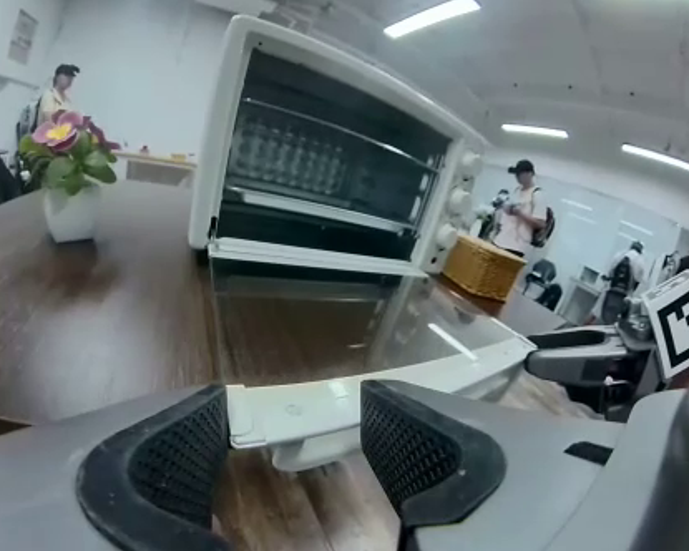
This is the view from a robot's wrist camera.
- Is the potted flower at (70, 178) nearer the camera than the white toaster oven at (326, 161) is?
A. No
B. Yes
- B
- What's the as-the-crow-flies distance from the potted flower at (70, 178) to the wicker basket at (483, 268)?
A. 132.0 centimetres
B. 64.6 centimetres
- B
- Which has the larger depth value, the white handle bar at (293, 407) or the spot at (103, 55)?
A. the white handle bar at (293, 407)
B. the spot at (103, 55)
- B
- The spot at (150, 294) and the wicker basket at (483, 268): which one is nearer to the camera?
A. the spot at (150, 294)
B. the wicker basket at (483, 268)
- A
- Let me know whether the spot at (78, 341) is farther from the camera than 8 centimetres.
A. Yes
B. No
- A
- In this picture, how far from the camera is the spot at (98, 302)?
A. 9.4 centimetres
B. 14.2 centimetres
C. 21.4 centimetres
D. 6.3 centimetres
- B
